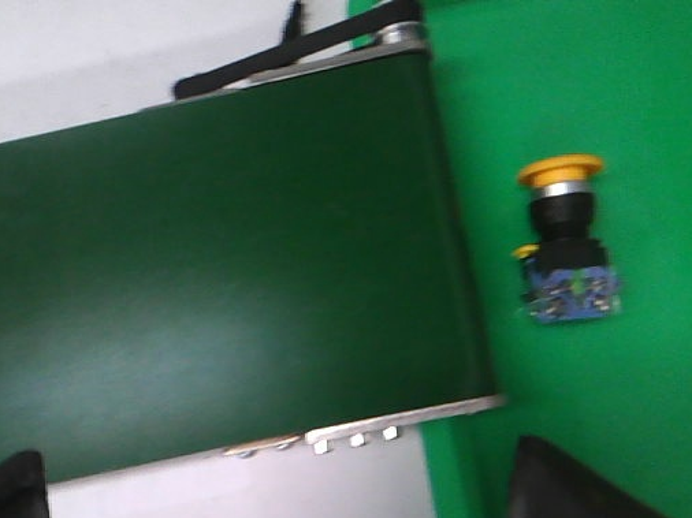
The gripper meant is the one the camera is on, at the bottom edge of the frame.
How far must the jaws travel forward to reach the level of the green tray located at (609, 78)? Approximately 0.277 metres.
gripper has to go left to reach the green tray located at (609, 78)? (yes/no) No.
